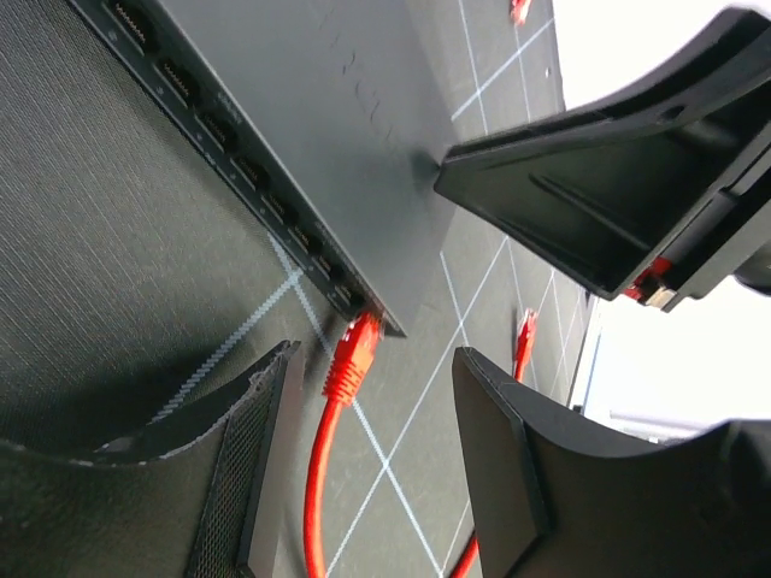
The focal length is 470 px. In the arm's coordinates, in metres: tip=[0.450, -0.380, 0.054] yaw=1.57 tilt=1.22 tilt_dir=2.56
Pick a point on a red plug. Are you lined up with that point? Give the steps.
Red plug: pixel (355, 351)
Spot straight below the gripper: (293, 344)
Error right in the image ≈ 0.016 m
Error up in the image ≈ -0.002 m
Image right, in the arm's axes = (cos(yaw), sin(yaw)) = (cos(1.57), sin(1.57)) = (0.001, 1.000)
Image up, in the arm's axes = (-sin(yaw), cos(yaw)) = (-1.000, 0.001)
Move = error right × image right + error up × image up = 0.016 × (0.001, 1.000) + (-0.002) × (-1.000, 0.001) = (0.002, 0.016) m
Target = tip + move = (0.450, -0.380) + (0.002, 0.016) = (0.452, -0.364) m
Length of the move = √(0.002² + 0.016²) = 0.016 m
Lined up (within 0.02 m)? 0.016 < 0.02, so yes
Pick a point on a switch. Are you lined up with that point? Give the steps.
Switch: pixel (302, 122)
Spot straight below the gripper: (293, 344)
Error right in the image ≈ -0.026 m
Error up in the image ≈ 0.066 m
Image right, in the arm's axes = (cos(yaw), sin(yaw)) = (cos(1.57), sin(1.57)) = (0.001, 1.000)
Image up, in the arm's axes = (-sin(yaw), cos(yaw)) = (-1.000, 0.001)
Move = error right × image right + error up × image up = -0.026 × (0.001, 1.000) + 0.066 × (-1.000, 0.001) = (-0.066, -0.026) m
Target = tip + move = (0.450, -0.380) + (-0.066, -0.026) = (0.384, -0.406) m
Length of the move = √((-0.066)² + (-0.026)²) = 0.071 m
Lined up (within 0.02 m)? 0.071 ≥ 0.02, so no
